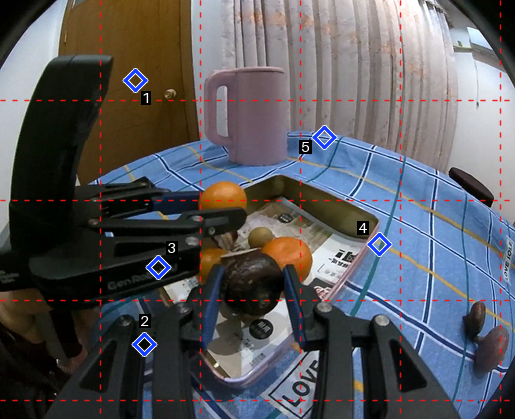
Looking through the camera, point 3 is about 7.4 centimeters away.
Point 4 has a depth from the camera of 20.3 centimeters.
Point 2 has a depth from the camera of 6.1 centimeters.
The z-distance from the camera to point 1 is 68.4 centimeters.
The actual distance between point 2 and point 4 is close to 24.8 centimeters.
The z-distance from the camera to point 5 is 41.4 centimeters.
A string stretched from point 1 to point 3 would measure 110.2 centimeters.
